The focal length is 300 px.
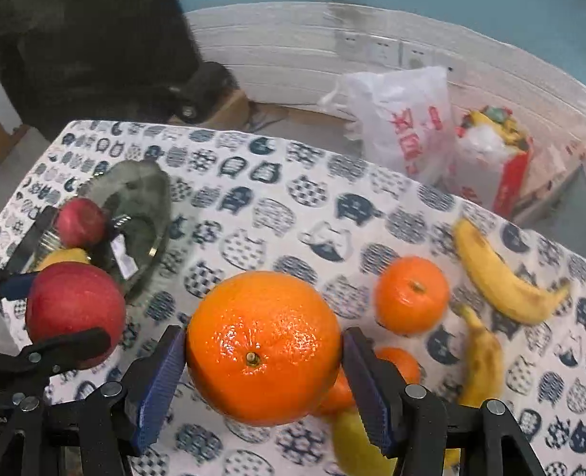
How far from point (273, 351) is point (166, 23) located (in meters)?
0.998

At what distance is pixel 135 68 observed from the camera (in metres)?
0.677

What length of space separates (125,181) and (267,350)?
0.396m

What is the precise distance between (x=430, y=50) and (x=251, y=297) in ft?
2.414

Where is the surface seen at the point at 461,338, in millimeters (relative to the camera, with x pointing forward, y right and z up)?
(229, 158, -88)

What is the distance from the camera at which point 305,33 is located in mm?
666

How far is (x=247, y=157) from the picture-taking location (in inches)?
13.37

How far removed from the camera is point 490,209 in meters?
0.558

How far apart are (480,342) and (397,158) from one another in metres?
0.515

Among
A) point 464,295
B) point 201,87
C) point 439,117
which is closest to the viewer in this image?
point 464,295

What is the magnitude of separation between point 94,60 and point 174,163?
0.543 metres

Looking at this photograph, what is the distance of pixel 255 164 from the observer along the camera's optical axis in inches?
12.89

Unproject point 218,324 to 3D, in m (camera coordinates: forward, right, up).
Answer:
(0.100, -0.026, -0.031)

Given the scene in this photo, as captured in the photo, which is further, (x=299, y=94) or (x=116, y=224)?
(x=299, y=94)

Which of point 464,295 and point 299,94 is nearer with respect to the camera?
point 464,295

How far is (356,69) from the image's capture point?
2.291 feet

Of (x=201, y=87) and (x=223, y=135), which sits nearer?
(x=223, y=135)

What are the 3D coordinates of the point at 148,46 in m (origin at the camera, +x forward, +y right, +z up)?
(0.673, -0.411, 0.588)

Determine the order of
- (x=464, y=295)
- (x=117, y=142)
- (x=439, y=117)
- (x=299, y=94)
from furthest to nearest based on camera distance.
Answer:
(x=299, y=94), (x=439, y=117), (x=117, y=142), (x=464, y=295)

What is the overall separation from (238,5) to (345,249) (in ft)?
2.626

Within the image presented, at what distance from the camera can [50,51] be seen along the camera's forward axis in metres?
0.422

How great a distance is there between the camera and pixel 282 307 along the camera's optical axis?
10.3 centimetres

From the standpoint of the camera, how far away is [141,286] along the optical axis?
0.289m
